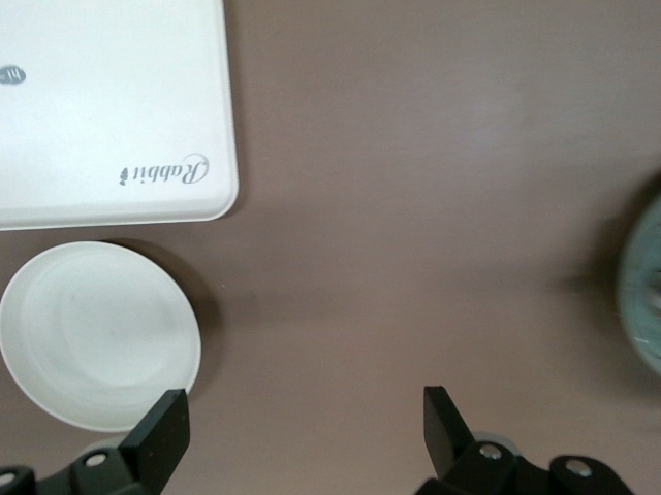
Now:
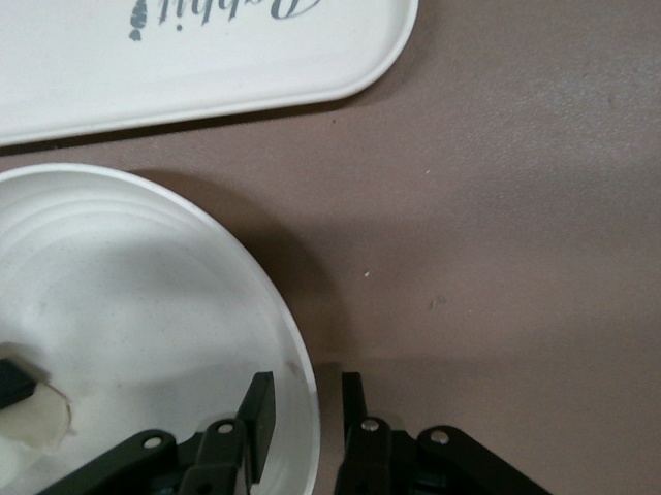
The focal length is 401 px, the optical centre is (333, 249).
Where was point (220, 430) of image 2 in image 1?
on the gripper
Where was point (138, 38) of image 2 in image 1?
[124, 184]
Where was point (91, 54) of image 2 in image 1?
[100, 188]
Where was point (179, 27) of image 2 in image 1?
[142, 181]
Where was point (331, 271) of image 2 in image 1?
[207, 284]
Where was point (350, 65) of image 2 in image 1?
[214, 205]
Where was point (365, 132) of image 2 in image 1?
[221, 230]
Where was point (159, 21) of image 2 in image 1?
[133, 178]
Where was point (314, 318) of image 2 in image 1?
[200, 303]
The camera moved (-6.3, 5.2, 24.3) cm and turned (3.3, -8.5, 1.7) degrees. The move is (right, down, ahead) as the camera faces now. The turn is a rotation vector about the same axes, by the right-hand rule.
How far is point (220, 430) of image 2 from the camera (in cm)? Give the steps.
Match in image 1: it moves with the camera, so can't triangulate
Estimated depth ≈ 11.5 cm
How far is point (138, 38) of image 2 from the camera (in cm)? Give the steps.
Match in image 1: (124, 184)
Lens distortion: small
Corrected for the turn = (124, 184) rotated by (-3.3, 8.5, -1.7) degrees = (195, 216)
Disparity in y = 216 - 38 = 178 px
Pixels from centre = 216 - 249 = -33 px
Depth = (focal length × move down - pixels from centre × move ahead) / disparity = (401 × 5.2 - (-33) × 24.3) / 178 = (2085.2 - (-801.9)) / 178 = 2887.1 / 178 = 16.2 cm
